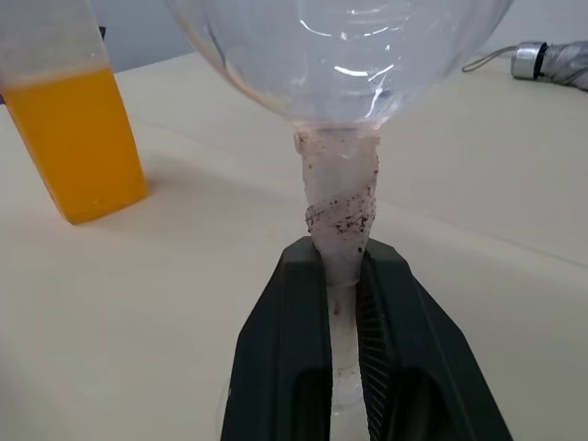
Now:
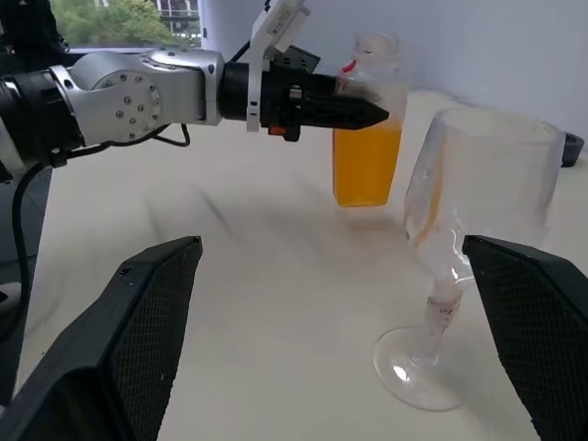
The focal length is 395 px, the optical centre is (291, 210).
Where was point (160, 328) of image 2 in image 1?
on the gripper
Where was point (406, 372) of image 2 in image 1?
out of view
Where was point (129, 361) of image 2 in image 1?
on the gripper
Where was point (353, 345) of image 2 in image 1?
out of view
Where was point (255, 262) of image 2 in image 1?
out of view
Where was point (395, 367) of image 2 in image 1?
out of view
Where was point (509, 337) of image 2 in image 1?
on the gripper
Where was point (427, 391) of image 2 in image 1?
out of view
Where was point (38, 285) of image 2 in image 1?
out of view
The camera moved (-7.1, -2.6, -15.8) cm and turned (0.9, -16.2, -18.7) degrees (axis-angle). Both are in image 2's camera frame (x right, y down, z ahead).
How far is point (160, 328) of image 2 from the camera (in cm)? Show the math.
Same point in image 1: it moves with the camera, so can't triangulate
Depth by eye ≈ 7.3 cm
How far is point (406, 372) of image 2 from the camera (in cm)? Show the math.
Same point in image 1: out of view, so can't triangulate
Depth by eye ≈ 27.2 cm
